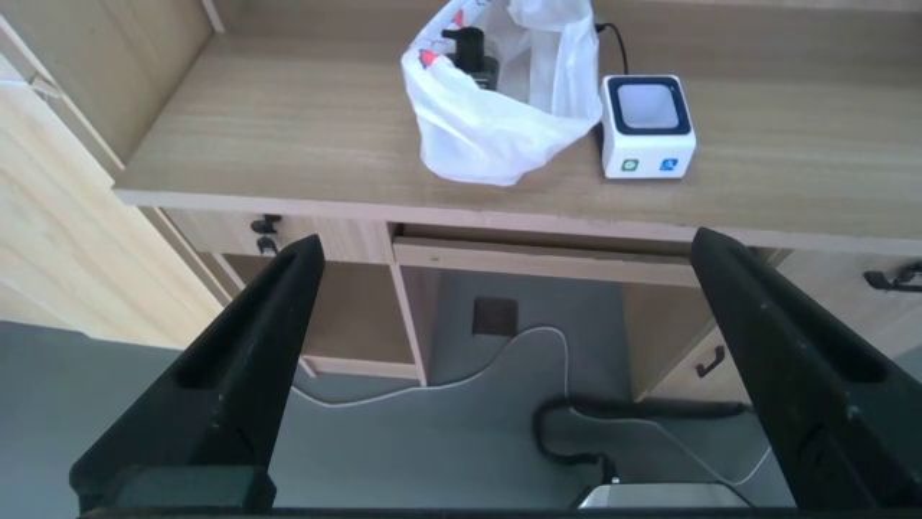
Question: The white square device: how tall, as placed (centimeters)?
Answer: 6.7 cm

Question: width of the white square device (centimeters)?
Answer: 9.8 cm

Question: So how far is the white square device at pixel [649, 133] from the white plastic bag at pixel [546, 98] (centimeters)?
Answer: 13.9 cm

